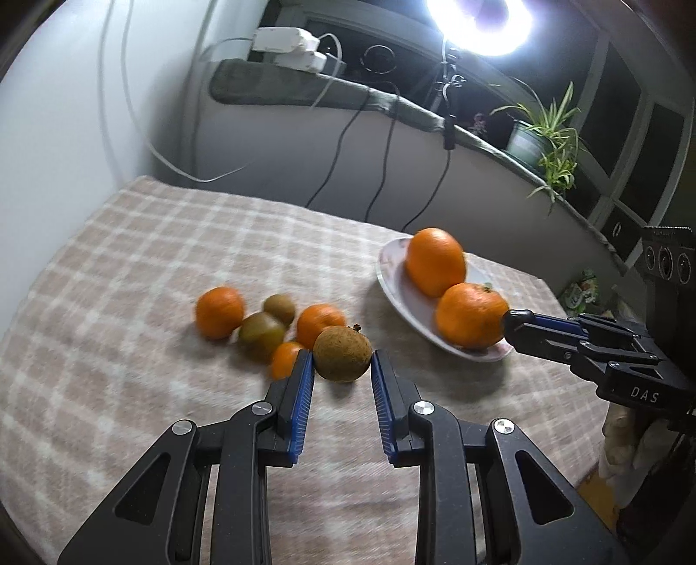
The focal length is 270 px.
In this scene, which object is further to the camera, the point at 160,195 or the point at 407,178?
the point at 407,178

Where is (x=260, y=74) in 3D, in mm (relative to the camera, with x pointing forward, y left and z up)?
(334, 142, 367)

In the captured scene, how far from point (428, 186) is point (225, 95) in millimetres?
423

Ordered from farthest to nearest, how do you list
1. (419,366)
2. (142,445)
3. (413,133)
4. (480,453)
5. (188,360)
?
(413,133), (419,366), (188,360), (142,445), (480,453)

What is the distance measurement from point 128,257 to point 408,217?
1.627 feet

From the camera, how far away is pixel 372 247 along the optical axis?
0.344 meters

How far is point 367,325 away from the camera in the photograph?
0.783 ft

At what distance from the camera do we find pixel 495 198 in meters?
0.502

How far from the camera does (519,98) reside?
86.7 cm

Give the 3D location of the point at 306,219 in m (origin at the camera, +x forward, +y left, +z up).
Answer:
(0.340, 0.048, 0.091)

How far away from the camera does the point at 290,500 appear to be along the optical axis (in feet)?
0.375

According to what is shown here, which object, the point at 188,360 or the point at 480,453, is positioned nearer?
the point at 480,453

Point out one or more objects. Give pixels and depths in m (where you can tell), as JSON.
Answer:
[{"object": "potted plant", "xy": [543, 134], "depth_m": 0.427}, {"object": "bright ring lamp", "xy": [478, 21]}, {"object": "brown rough-skinned fruit", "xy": [342, 354], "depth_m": 0.114}, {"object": "power strip", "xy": [286, 41]}, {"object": "beige checked cloth", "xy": [130, 270], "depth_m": 0.188}]

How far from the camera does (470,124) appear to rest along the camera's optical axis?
0.976 meters

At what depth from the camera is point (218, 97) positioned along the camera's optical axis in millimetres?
343

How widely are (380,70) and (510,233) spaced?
0.998m

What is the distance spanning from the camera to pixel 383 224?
54.3 cm

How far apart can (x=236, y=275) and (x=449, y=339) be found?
201mm
